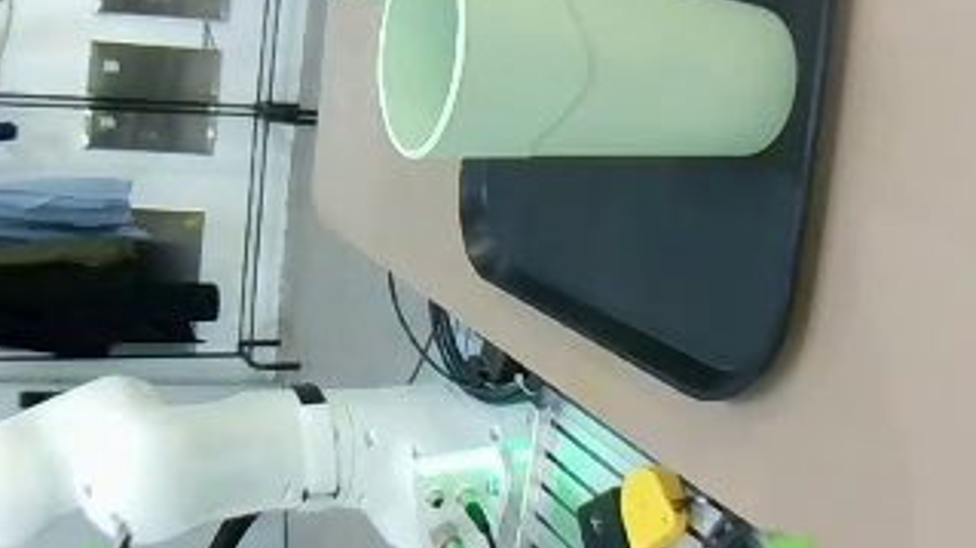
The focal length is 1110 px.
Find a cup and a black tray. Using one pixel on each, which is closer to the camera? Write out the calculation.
Cup: pixel (515, 53), depth: about 38.5 cm
Black tray: pixel (665, 258), depth: about 53.5 cm
Comparison: 38.5 < 53.5
Closer: cup
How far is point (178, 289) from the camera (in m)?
4.310
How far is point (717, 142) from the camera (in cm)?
45.2
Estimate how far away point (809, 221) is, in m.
0.433
